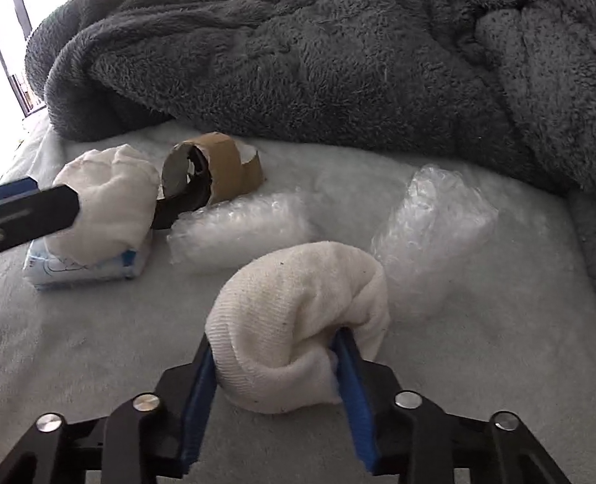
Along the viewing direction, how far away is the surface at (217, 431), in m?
0.106 m
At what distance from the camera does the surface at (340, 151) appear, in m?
0.243 m
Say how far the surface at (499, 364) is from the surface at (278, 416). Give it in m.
0.092 m
